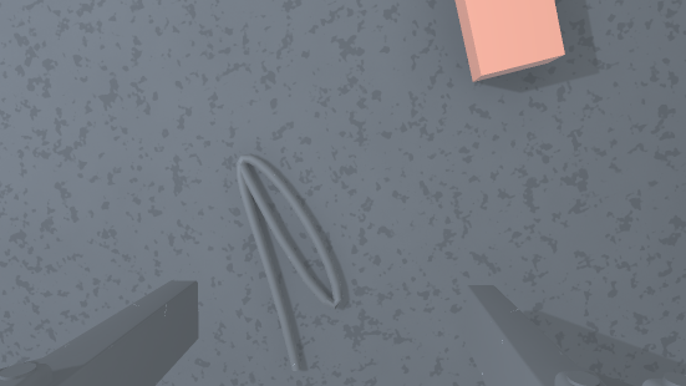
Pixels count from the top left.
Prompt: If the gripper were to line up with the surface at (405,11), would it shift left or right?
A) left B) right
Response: B)

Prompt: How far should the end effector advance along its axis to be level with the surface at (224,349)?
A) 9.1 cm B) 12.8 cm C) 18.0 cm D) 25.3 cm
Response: B)

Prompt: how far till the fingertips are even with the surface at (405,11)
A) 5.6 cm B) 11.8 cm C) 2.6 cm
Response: B)

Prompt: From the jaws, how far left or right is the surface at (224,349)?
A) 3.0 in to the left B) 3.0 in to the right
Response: A)

